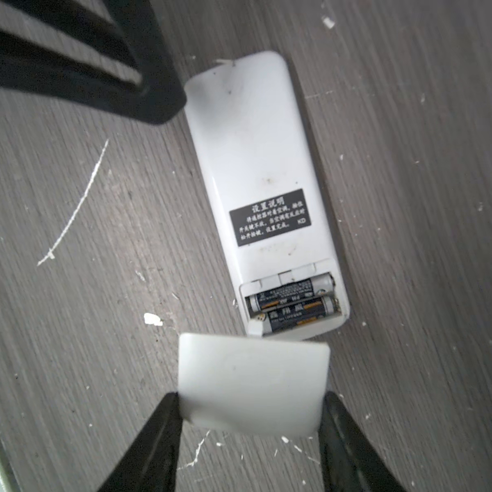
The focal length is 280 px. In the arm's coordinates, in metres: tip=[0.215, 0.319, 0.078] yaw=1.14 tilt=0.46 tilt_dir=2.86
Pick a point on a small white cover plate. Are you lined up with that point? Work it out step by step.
Small white cover plate: pixel (253, 383)
Going straight down, the gripper lands at: (247, 407)
Error right in the image ≈ 0.003 m
Error up in the image ≈ 0.011 m
Image right, in the arm's axes = (cos(yaw), sin(yaw)) = (cos(1.14), sin(1.14)) = (0.418, 0.909)
Image up, in the arm's axes = (-sin(yaw), cos(yaw)) = (-0.909, 0.418)
Move = error right × image right + error up × image up = 0.003 × (0.418, 0.909) + 0.011 × (-0.909, 0.418) = (-0.009, 0.007) m
Target = tip + move = (0.215, 0.319) + (-0.009, 0.007) = (0.206, 0.326) m
Distance to move = √((-0.009)² + 0.007²) = 0.011 m
Lined up (within 0.02 m)? 0.011 < 0.02, so yes
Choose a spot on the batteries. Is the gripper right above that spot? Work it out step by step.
Batteries: pixel (290, 297)
Going straight down, the gripper lands at: (247, 407)
Error right in the image ≈ 0.018 m
Error up in the image ≈ 0.027 m
Image right, in the arm's axes = (cos(yaw), sin(yaw)) = (cos(1.14), sin(1.14)) = (0.418, 0.909)
Image up, in the arm's axes = (-sin(yaw), cos(yaw)) = (-0.909, 0.418)
Move = error right × image right + error up × image up = 0.018 × (0.418, 0.909) + 0.027 × (-0.909, 0.418) = (-0.017, 0.028) m
Target = tip + move = (0.215, 0.319) + (-0.017, 0.028) = (0.198, 0.347) m
Distance to move = √((-0.017)² + 0.028²) = 0.033 m
Lined up (within 0.02 m)? 0.033 ≥ 0.02, so no
